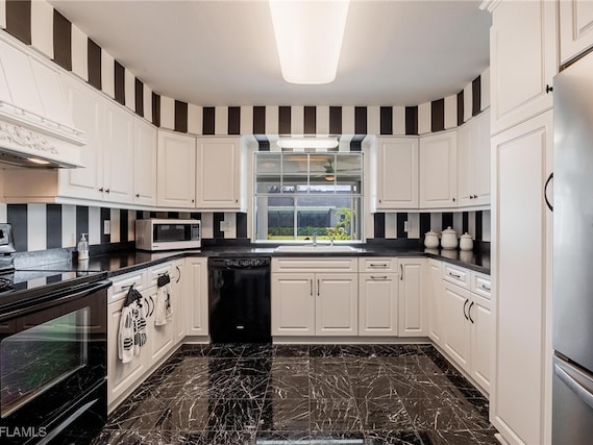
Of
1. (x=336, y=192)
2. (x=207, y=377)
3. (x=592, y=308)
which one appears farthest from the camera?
(x=336, y=192)

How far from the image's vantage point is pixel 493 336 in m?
1.70

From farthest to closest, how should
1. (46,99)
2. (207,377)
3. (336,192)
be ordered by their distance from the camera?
(336,192)
(207,377)
(46,99)

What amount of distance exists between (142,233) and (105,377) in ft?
5.28

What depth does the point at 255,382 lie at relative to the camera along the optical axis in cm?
240

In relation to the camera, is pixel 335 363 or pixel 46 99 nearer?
pixel 46 99

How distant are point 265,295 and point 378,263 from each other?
1.18 metres

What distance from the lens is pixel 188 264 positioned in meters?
3.17

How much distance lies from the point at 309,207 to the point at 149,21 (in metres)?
2.46

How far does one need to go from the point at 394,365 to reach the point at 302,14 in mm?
2624

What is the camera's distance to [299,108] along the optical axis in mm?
3546

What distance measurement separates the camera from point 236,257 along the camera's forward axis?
317 centimetres

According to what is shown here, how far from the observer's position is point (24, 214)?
81.0 inches

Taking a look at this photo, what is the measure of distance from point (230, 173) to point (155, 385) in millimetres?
2127

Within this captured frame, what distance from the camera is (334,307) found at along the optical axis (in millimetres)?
3140

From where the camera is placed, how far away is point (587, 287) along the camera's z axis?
3.23 feet

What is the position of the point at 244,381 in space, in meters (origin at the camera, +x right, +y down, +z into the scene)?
(-0.39, 1.21, 2.42)

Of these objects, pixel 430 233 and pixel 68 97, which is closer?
pixel 68 97

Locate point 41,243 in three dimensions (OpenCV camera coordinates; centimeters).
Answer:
(-170, 14, 217)

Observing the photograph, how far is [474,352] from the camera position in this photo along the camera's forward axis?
2.23 metres

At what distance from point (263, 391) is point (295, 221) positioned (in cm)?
212

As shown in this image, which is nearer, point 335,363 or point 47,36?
point 47,36

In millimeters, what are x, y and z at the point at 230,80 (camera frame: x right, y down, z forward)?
(-598, -1302, 2923)
